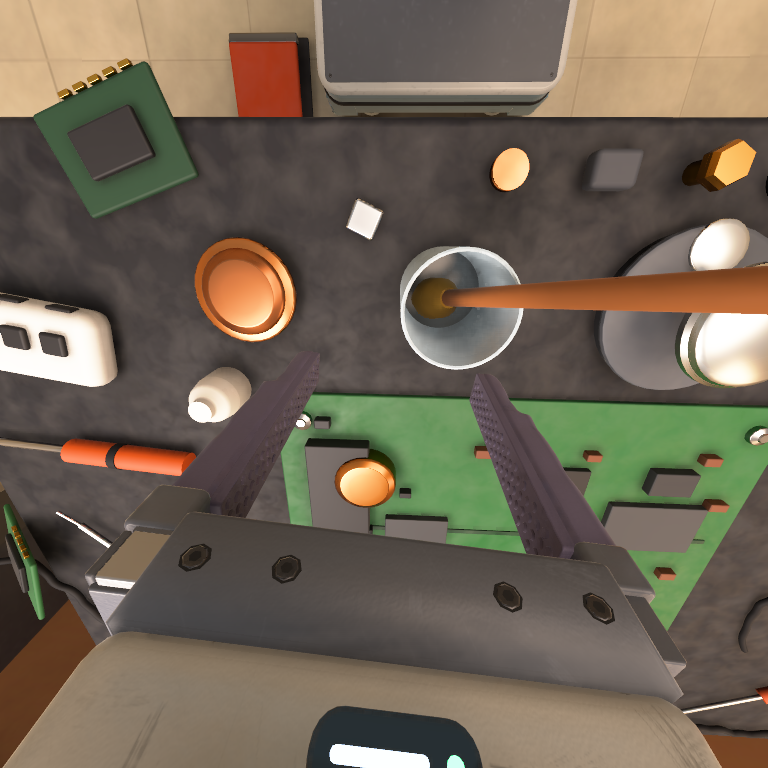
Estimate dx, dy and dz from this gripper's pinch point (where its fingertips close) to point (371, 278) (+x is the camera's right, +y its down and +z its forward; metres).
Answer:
(-0.021, -0.123, 0.214)

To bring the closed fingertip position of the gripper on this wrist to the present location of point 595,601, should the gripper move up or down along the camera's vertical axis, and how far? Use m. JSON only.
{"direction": "down", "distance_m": 0.040}

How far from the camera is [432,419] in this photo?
1.457 ft

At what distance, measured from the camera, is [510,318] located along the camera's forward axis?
267mm

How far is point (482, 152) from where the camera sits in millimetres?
329

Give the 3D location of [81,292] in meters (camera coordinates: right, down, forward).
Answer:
(-0.384, -0.116, 0.404)

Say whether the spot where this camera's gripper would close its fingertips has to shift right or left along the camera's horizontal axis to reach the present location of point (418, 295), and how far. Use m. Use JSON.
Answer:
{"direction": "right", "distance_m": 0.030}

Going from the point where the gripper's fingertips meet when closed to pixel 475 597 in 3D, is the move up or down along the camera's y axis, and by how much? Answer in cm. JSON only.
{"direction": "down", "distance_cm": 3.9}

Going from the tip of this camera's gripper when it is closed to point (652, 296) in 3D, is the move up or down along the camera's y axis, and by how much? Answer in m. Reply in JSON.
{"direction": "up", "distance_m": 0.033}

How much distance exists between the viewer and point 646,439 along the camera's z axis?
1.451 ft

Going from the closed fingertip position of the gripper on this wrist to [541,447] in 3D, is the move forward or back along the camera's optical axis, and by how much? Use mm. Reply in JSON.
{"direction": "back", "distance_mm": 58}

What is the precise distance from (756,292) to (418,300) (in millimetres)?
252

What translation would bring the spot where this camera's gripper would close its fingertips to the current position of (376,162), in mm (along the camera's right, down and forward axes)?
(-14, -230, 168)

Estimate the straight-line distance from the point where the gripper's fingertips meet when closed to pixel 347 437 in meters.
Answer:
0.310

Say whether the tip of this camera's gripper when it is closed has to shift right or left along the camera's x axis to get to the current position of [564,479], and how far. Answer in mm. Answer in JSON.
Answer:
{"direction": "right", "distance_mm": 48}

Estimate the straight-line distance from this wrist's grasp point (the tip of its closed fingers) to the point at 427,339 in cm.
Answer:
17.3

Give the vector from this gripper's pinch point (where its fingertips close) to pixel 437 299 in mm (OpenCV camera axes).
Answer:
(46, -79, 146)

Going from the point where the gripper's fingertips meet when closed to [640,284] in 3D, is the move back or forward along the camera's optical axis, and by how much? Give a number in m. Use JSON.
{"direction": "back", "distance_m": 0.028}
